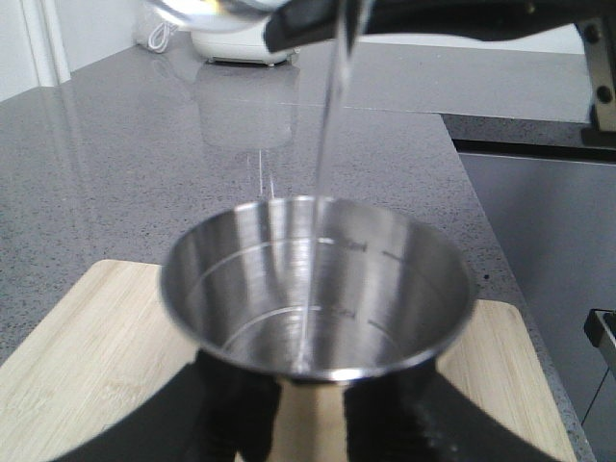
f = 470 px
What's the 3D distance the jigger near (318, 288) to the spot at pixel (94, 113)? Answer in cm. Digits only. 60.2
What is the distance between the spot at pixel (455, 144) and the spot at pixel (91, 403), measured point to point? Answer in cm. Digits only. 67.0
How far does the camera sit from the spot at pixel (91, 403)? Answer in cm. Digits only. 22.6
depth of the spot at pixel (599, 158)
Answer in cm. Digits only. 75.0
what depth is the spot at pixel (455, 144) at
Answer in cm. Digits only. 76.8
